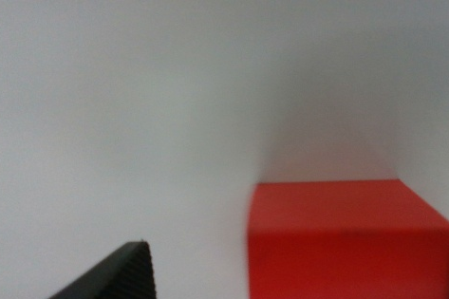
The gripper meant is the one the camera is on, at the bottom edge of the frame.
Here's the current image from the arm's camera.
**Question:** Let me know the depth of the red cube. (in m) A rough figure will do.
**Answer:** 0.11 metres

